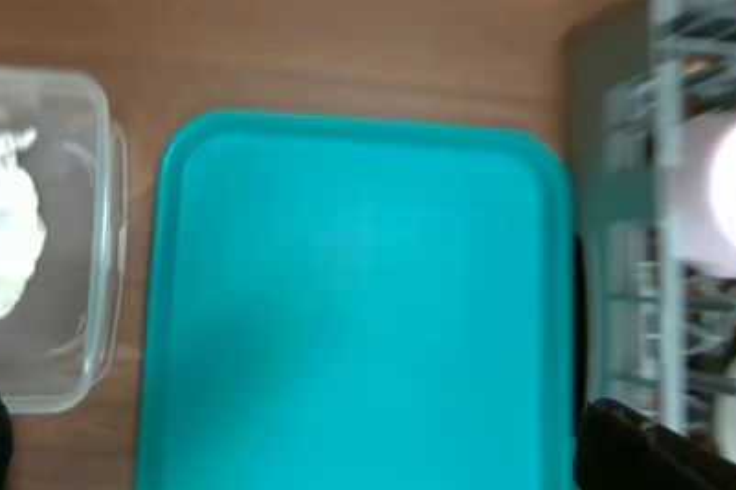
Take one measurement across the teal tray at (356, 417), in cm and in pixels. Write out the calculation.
Actual span ≈ 30.8 cm
Edges: (147, 326), (571, 326)
Span in the image = 571 − 147 = 424 px
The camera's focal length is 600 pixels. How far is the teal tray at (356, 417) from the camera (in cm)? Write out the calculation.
Distance = focal length × actual span ÷ span in the image = 600 × 30.8 ÷ 424 = 43.6 cm
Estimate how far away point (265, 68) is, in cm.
45.4
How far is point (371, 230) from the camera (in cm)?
44.6
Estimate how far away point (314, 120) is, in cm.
43.8
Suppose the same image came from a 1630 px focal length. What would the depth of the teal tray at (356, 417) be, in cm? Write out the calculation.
Distance = focal length × actual span ÷ span in the image = 1630 × 30.8 ÷ 424 = 118.4 cm
